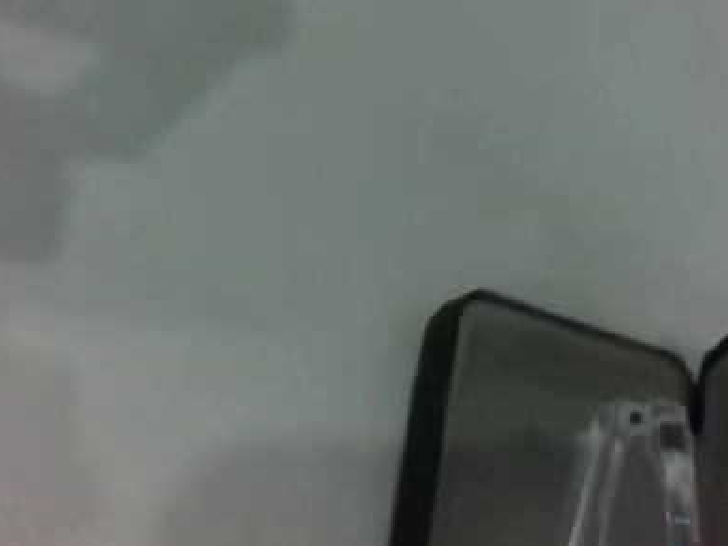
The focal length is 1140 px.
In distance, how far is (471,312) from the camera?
0.253 m

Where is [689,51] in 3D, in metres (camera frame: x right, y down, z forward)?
(0.092, -0.063, 0.322)

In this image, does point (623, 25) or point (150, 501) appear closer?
point (150, 501)

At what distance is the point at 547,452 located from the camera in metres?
0.252

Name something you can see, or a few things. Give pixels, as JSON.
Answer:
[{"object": "clear glasses", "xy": [634, 520]}, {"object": "black glasses case", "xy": [416, 528]}]

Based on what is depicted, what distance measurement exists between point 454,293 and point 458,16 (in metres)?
0.074

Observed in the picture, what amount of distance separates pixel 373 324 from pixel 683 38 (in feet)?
0.441

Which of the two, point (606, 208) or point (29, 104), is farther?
point (606, 208)

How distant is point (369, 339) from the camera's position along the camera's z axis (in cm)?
25.4

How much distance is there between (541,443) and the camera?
25.2 centimetres

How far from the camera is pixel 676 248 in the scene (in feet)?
0.990

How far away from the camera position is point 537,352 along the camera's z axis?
25.7cm

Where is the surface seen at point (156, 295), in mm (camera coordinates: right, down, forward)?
(-42, 5, 234)

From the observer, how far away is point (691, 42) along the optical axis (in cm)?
32.3

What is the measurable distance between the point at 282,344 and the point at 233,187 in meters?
0.036

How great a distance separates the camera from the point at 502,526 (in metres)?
0.243

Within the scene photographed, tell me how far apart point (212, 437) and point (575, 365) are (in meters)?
0.085

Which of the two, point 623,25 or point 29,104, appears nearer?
point 29,104
